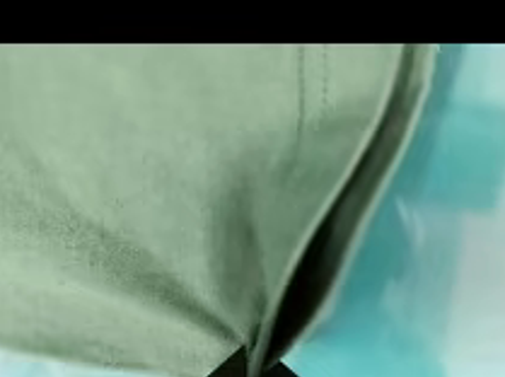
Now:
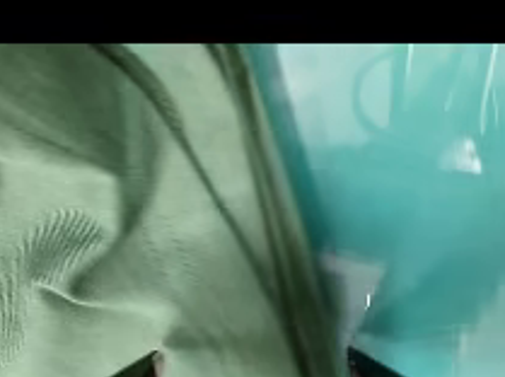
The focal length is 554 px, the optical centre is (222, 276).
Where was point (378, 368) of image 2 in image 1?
on the gripper
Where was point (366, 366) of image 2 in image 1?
on the gripper
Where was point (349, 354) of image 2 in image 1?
on the gripper
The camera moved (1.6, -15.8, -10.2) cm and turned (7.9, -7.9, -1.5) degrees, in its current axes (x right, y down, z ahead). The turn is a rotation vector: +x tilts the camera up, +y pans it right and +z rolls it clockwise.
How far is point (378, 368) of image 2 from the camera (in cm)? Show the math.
In image 1: it moves with the camera, so can't triangulate
Depth by eye ≈ 14.6 cm
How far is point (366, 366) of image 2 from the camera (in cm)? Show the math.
In image 1: it moves with the camera, so can't triangulate
Depth by eye ≈ 14.8 cm
